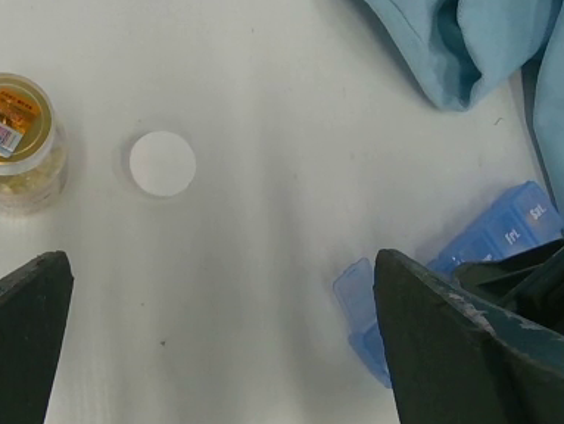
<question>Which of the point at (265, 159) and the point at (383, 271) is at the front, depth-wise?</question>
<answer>the point at (383, 271)</answer>
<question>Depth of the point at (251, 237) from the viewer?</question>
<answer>approx. 34.5 cm</answer>
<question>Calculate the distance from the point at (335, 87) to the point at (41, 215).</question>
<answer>approx. 20.3 cm</answer>
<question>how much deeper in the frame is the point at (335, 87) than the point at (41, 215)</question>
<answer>approx. 8.0 cm</answer>
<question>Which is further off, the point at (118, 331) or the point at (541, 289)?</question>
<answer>the point at (118, 331)</answer>
